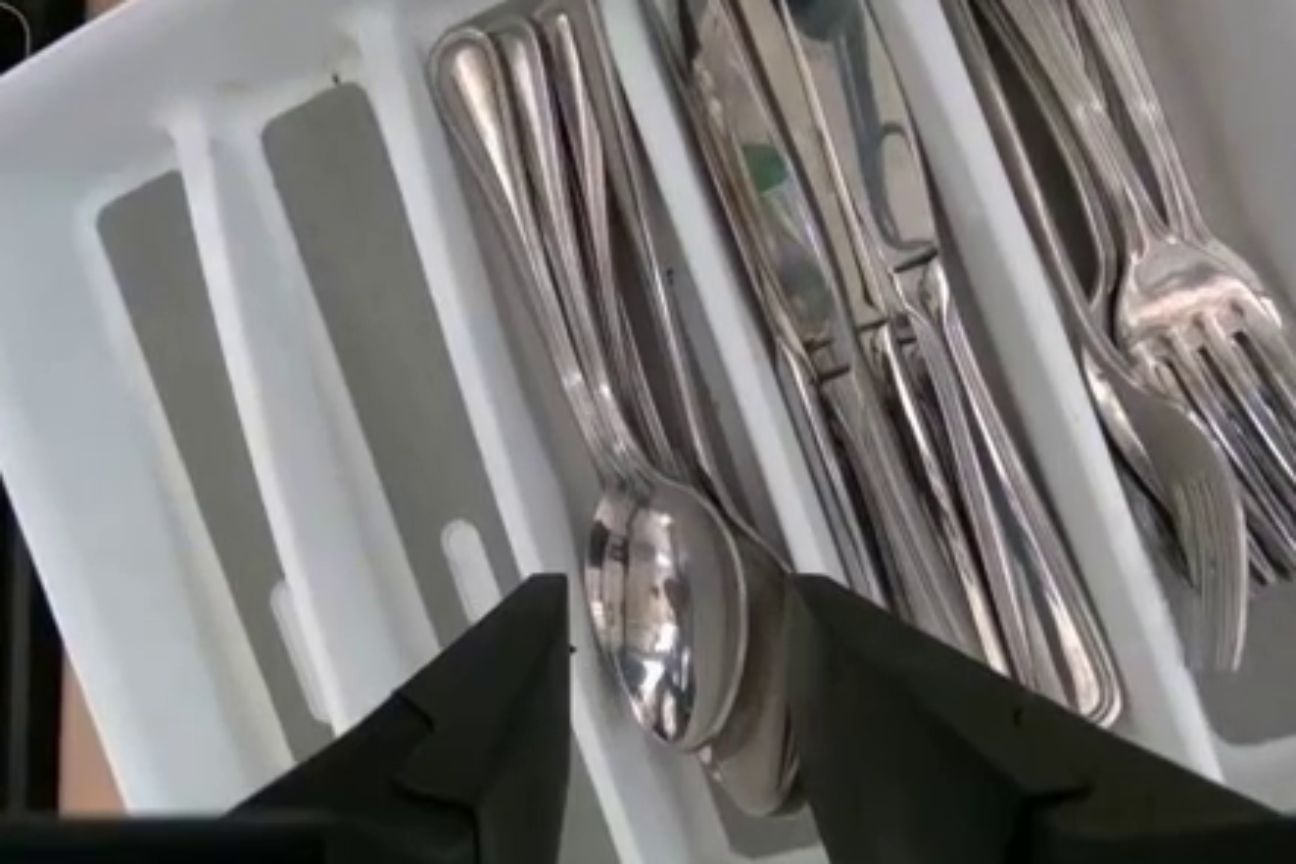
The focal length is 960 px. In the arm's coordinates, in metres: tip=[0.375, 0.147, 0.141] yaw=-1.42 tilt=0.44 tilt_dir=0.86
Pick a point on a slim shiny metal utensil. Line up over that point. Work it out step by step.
Slim shiny metal utensil: at (665, 589)
Where the gripper would land: (781, 538)
Offset right in the picture ≈ -0.024 m
Offset up in the picture ≈ -0.012 m
Picture right, in the arm's axes = (cos(yaw), sin(yaw)) = (cos(-1.42), sin(-1.42)) = (0.150, -0.989)
Picture up, in the arm's axes = (-sin(yaw), cos(yaw)) = (0.989, 0.150)
Move = offset right * picture right + offset up * picture up = -0.024 * (0.150, -0.989) + (-0.012) * (0.989, 0.150) = (-0.015, 0.022) m
Target = tip + move = (0.375, 0.147) + (-0.015, 0.022) = (0.360, 0.169) m
Length of the move = sqrt((-0.015)^2 + 0.022^2) = 0.027 m
Lined up before the move (within 0.02 m)? 0.027 >= 0.02, so no
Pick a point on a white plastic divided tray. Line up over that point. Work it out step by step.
White plastic divided tray: at (404, 515)
Where the gripper would land: (781, 538)
Offset right in the picture ≈ -0.106 m
Offset up in the picture ≈ 0.000 m
Picture right, in the arm's axes = (cos(yaw), sin(yaw)) = (cos(-1.42), sin(-1.42)) = (0.150, -0.989)
Picture up, in the arm's axes = (-sin(yaw), cos(yaw)) = (0.989, 0.150)
Move = offset right * picture right + offset up * picture up = -0.106 * (0.150, -0.989) + 0.000 * (0.989, 0.150) = (-0.016, 0.105) m
Target = tip + move = (0.375, 0.147) + (-0.016, 0.105) = (0.359, 0.252) m
Length of the move = sqrt((-0.016)^2 + 0.105^2) = 0.106 m
Lined up before the move (within 0.02 m)? 0.106 >= 0.02, so no
